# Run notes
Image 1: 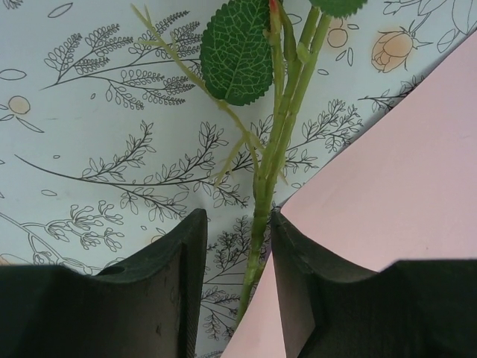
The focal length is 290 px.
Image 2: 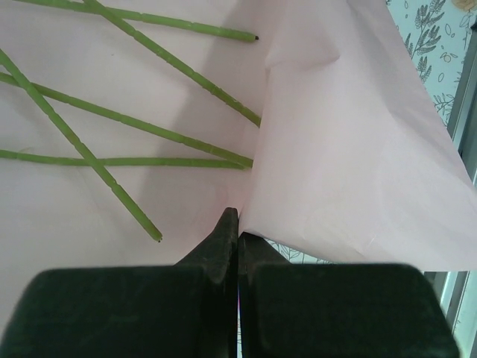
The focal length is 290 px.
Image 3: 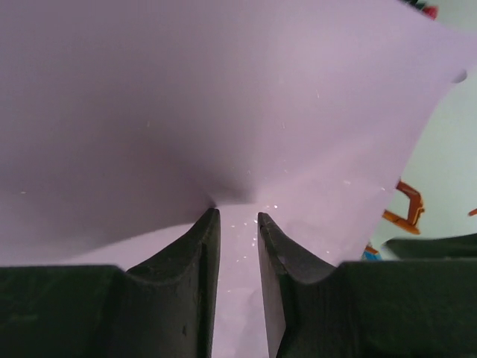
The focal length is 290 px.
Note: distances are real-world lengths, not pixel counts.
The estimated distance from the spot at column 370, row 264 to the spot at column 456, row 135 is 63.1 centimetres.
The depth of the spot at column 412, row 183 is 62.2 centimetres.
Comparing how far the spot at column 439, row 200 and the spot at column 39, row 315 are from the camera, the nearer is the spot at column 39, row 315.
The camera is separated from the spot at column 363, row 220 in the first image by 16.1 centimetres.
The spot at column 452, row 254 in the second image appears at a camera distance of 11.3 centimetres.
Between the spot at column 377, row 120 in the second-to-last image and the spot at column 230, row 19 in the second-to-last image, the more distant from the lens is the spot at column 230, row 19 in the second-to-last image.
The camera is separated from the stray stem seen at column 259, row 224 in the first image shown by 15.0 centimetres.
